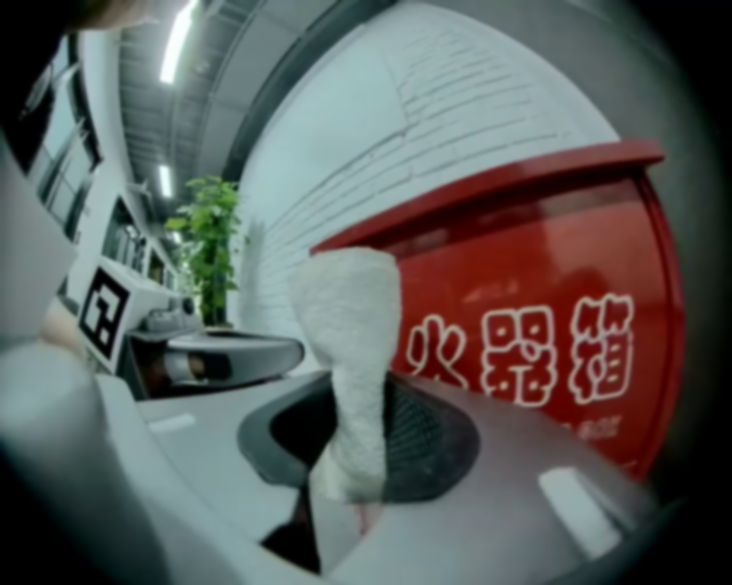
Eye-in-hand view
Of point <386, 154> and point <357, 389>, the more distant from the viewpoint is point <386, 154>.
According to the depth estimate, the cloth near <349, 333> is 8 cm from the camera.
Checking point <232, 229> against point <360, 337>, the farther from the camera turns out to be point <232, 229>.
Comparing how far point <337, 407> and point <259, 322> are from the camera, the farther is point <259, 322>.
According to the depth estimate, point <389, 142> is 44 cm from the camera.
